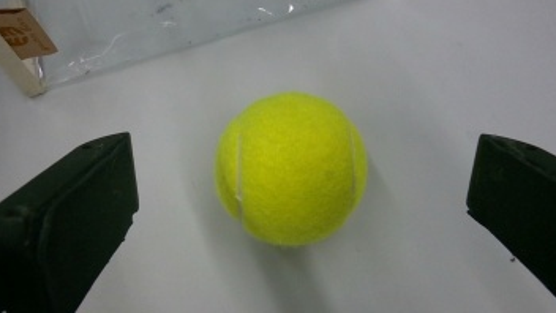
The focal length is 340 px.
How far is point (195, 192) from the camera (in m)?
0.18
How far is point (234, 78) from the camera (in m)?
0.21
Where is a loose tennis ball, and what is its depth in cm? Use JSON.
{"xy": [291, 168], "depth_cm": 12.3}
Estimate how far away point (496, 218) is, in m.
0.08
